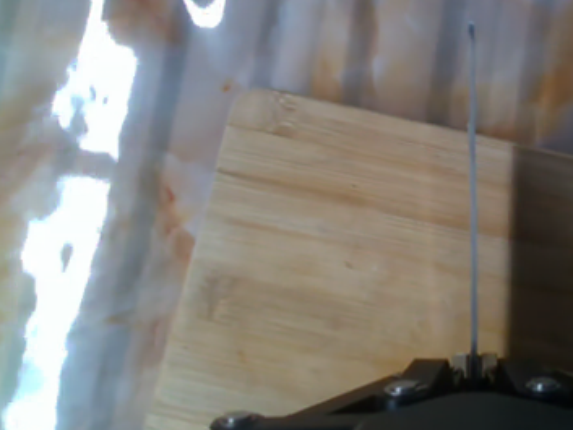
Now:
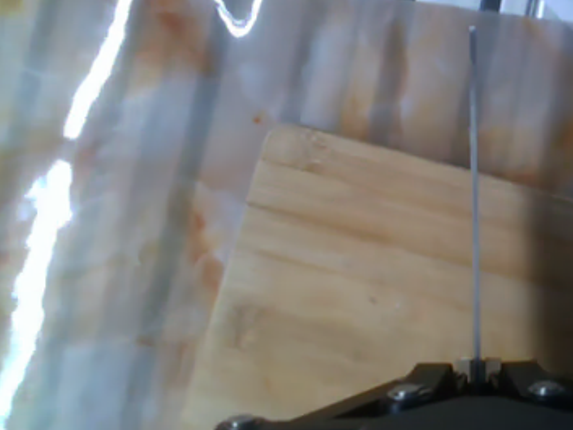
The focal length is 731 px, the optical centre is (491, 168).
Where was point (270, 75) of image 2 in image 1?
[237, 41]
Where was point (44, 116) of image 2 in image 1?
[11, 93]
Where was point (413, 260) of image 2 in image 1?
[389, 221]
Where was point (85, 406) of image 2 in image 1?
[60, 388]
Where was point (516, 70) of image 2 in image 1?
[490, 25]
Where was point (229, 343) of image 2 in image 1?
[203, 314]
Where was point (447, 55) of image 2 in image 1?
[418, 13]
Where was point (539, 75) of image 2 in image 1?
[513, 29]
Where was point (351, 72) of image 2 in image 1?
[320, 34]
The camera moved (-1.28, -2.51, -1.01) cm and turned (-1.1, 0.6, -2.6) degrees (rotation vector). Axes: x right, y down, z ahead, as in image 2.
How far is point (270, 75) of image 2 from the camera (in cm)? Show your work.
Match in image 1: (237, 41)
Lens distortion: small
Without the rotation = (237, 41) rotated by (1.1, -0.6, 2.6) degrees = (234, 14)
Parallax in y = 14 - 75 = -61 px
Pixels from centre = 14 - 168 = -154 px
Depth = (focal length × move down - pixels from centre × move ahead) / parallax = (731 × (-2.51) - (-154) × (-1.01)) / (-61) = (-1834.81 - 155.54) / (-61) = -1990.35 / (-61) = 32.6 cm
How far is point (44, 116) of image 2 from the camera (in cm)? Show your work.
Match in image 1: (11, 93)
Lens distortion: small
Without the rotation = (11, 93) rotated by (1.1, -0.6, 2.6) degrees = (3, 56)
Parallax in y = 56 - 116 = -60 px
Pixels from centre = 56 - 168 = -112 px
Depth = (focal length × move down - pixels from centre × move ahead) / parallax = (731 × (-2.51) - (-112) × (-1.01)) / (-60) = (-1834.81 - 113.12) / (-60) = -1947.93 / (-60) = 32.5 cm
